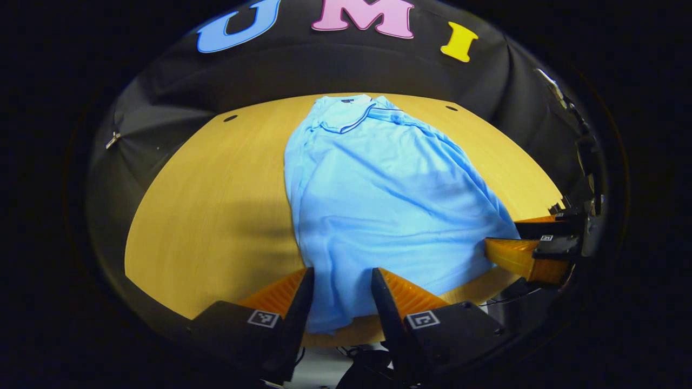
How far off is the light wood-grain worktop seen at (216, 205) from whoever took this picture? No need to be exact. roughly 7 inches
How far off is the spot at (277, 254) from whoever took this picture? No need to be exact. roughly 6 inches
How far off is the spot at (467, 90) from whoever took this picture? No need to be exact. roughly 21 inches
